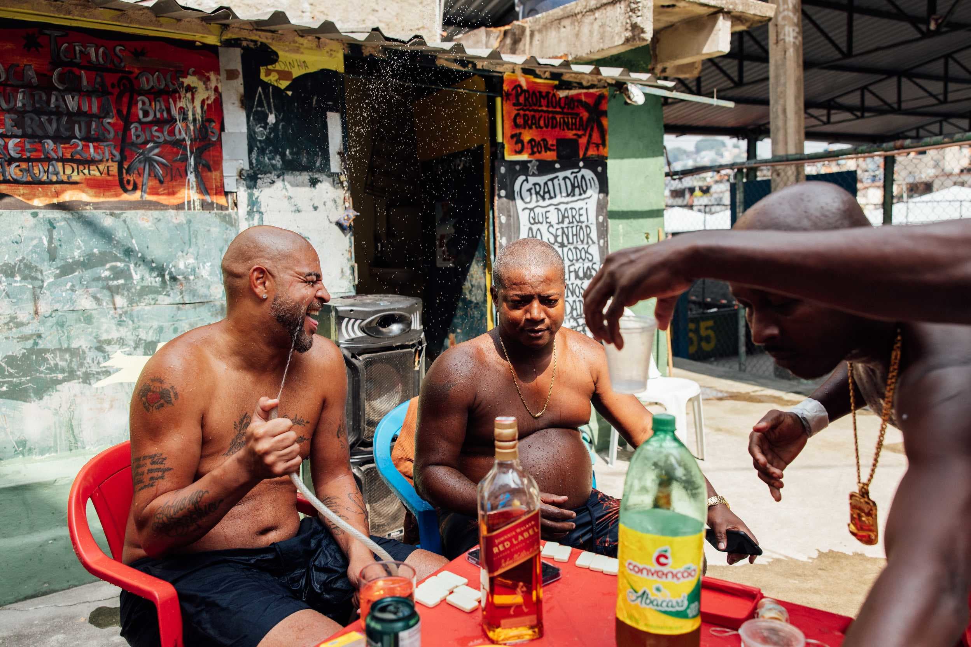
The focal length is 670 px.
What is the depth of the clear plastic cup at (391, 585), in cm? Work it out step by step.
Edge pixels: (363, 567), (363, 620)
Physical size across the line of sight ≈ 12.1 cm
Apparent size = 620 − 567 = 53 px
Depth = focal length × physical size ÷ apparent size = 670 × 12.1 ÷ 53 = 153.0 cm
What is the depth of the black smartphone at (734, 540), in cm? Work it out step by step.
Edge pixels: (706, 539), (757, 544)
Physical size across the line of sight ≈ 15.3 cm
Apparent size = √((757 − 706)² + (544 − 539)²) = 51 px
Depth = focal length × physical size ÷ apparent size = 670 × 15.3 ÷ 51 = 201.0 cm
